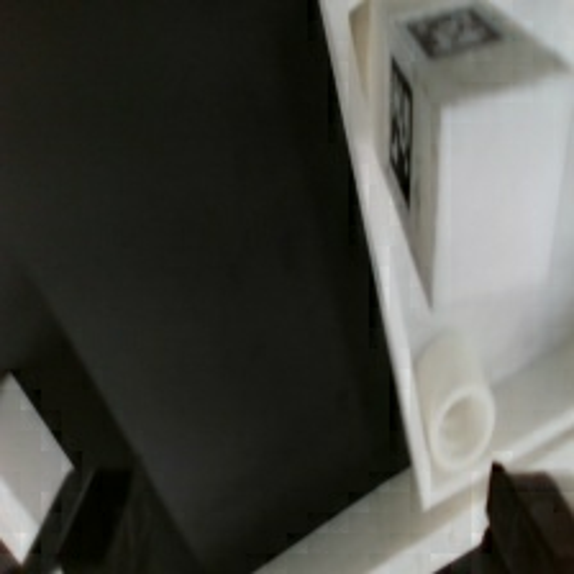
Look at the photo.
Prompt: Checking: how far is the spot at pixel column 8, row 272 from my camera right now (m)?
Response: About 0.197 m

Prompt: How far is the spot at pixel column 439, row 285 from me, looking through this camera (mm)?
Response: About 102 mm

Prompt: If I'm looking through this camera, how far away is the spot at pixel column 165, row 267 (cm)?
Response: About 20.2 cm

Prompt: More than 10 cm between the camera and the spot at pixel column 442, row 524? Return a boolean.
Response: True

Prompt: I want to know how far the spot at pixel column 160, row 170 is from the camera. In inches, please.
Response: About 7.3 in

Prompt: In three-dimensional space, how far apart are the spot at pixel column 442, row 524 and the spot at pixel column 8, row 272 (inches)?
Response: About 9.4 in

